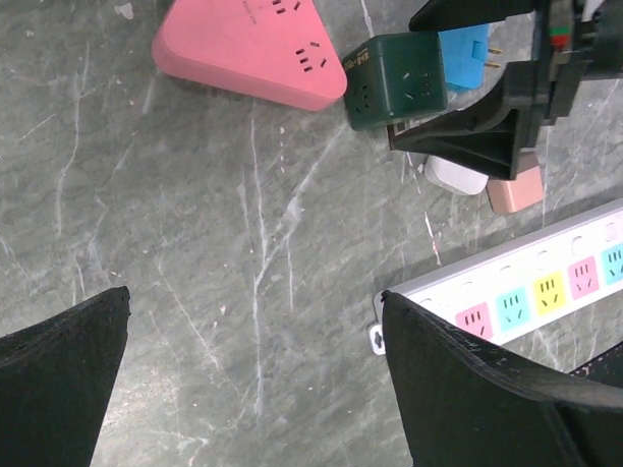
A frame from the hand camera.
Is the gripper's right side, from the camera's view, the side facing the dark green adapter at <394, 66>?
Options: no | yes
yes
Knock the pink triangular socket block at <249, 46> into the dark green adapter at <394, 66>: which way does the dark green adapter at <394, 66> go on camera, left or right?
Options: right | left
right
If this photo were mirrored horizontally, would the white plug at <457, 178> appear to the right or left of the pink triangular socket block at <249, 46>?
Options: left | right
left
